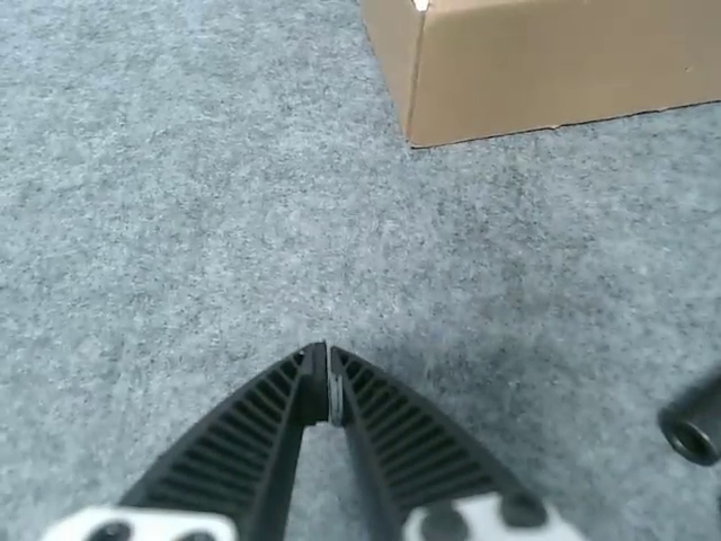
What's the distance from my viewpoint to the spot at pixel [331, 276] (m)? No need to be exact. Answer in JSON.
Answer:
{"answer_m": 0.19}
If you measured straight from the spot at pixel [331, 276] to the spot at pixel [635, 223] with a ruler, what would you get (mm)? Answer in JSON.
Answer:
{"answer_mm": 124}
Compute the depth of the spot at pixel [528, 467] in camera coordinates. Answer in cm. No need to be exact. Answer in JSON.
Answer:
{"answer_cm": 16}
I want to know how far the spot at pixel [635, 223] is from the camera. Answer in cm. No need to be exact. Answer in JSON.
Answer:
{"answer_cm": 21}
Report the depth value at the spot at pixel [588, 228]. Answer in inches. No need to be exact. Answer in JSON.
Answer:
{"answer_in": 8}
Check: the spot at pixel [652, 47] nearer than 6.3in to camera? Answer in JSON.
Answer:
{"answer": false}
